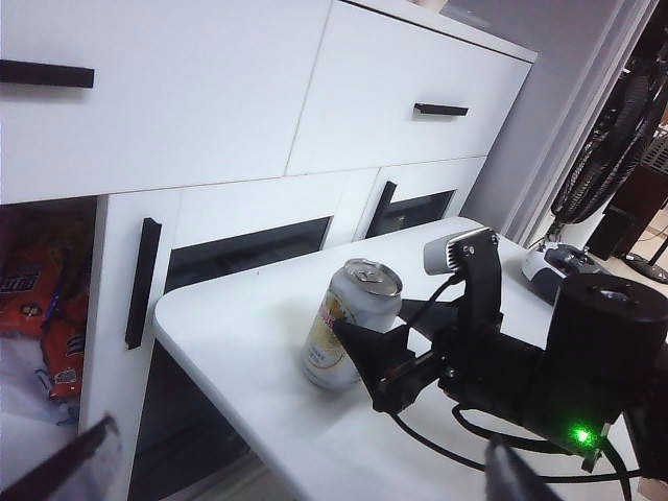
estimated depth of the fan located at (616, 137) - 114.6 cm
sensor-to-point at (435, 154) distance - 81.1 cm
far object the point at (444, 174) vs the can located at (340, 300) - the point at (444, 174)
the fan located at (616, 137) distance from the point at (40, 285) - 123.7 cm
the point at (390, 479) distance from viewpoint - 38.1 cm
farther one between the point at (31, 377) and the point at (152, 203) - the point at (31, 377)
depth to the point at (252, 38) - 42.1 cm
